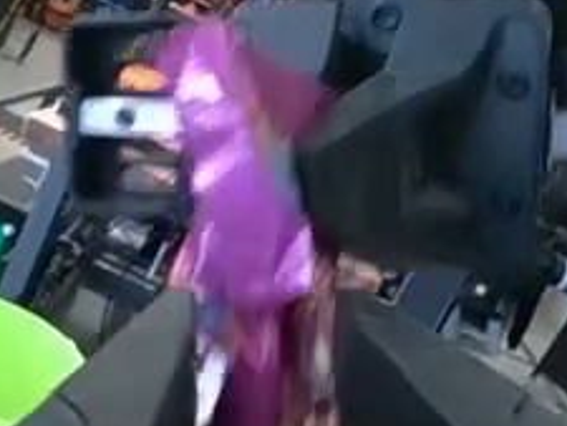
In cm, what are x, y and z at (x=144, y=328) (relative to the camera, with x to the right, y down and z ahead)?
(-1.6, 1.3, 9.1)

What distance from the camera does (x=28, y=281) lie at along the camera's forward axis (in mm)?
1804

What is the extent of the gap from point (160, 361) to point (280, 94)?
0.184 feet

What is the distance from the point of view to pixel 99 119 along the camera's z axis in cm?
22.4

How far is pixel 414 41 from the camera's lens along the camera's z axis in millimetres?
180

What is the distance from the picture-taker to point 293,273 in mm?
109

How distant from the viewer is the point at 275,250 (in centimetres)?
10.8

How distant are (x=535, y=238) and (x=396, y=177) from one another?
1.69 inches

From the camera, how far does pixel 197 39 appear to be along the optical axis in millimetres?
111

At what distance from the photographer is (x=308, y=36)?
0.619ft

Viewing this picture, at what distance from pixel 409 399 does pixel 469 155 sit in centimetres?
11.2

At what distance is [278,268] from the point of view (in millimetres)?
108

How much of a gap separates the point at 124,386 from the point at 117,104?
6.22 inches

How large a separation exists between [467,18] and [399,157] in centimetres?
4.2

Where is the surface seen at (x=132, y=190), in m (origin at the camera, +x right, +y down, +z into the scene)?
(-0.044, -0.007, 0.235)

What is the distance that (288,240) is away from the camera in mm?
110

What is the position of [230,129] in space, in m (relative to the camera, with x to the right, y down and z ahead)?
(-0.007, -0.011, 0.110)
